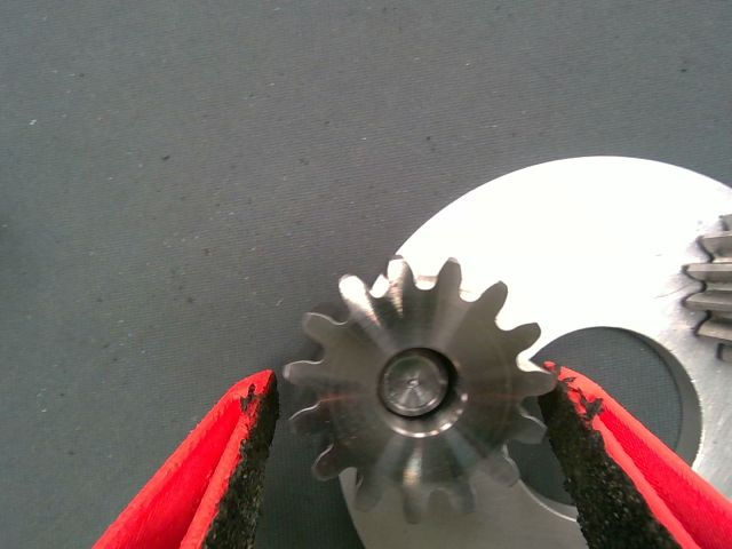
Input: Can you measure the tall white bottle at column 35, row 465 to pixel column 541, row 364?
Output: Tall white bottle not visible.
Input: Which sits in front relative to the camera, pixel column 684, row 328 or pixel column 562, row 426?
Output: Pixel column 562, row 426.
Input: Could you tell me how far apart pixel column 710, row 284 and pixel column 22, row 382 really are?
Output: About 18.2 cm.
